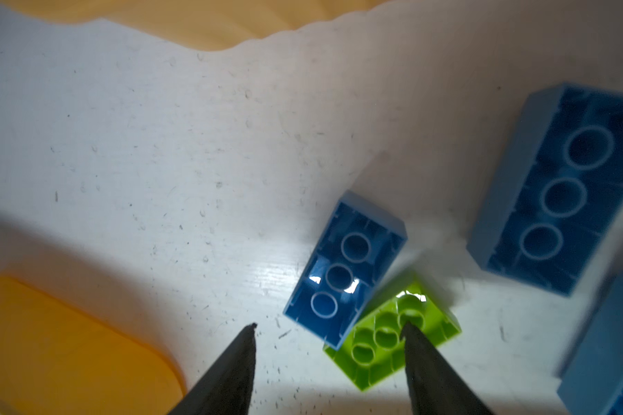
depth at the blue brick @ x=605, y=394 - 3.6 inches
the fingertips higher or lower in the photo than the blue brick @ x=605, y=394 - higher
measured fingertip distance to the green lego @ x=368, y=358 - 1.8 inches
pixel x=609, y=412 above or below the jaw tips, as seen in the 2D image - below
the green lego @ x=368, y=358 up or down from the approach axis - down
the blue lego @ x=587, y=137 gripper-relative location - right 3.4 inches / up 2.8 inches / forward 0.6 inches
